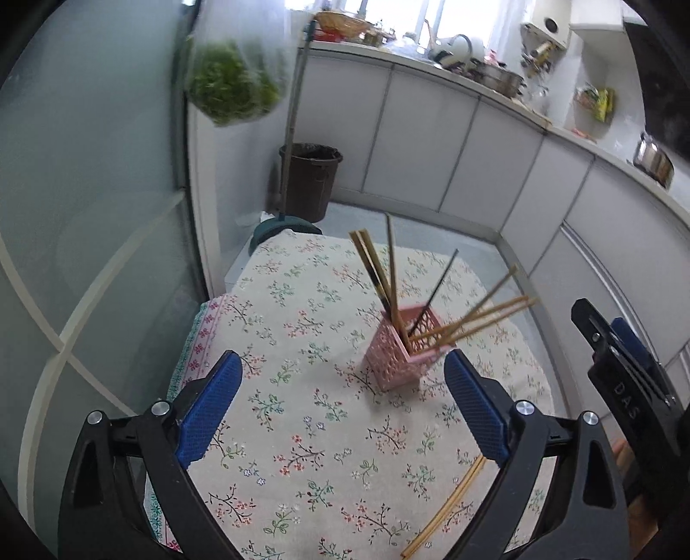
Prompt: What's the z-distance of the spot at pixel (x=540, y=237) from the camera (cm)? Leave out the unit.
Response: 94.8

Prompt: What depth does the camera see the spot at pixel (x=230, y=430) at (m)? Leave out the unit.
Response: 0.264

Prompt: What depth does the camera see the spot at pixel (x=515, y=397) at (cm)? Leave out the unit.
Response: 36.1

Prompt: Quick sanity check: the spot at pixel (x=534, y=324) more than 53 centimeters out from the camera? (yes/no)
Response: yes

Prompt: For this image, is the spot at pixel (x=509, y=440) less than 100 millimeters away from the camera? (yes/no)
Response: yes

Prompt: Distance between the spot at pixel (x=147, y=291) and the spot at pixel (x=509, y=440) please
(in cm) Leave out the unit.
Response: 36.2

